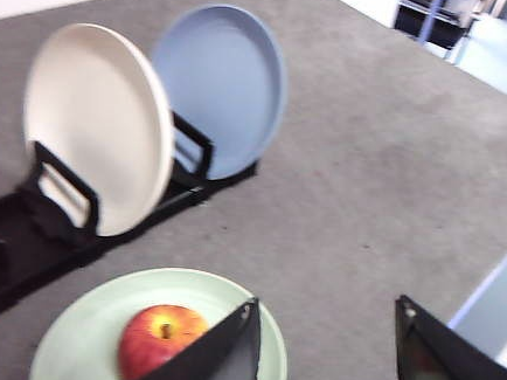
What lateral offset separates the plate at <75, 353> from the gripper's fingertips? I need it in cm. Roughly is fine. 22 cm to the left.
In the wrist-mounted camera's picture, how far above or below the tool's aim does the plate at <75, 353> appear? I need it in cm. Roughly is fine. 20 cm down.
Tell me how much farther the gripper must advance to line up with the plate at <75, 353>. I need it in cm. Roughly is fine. 27 cm.
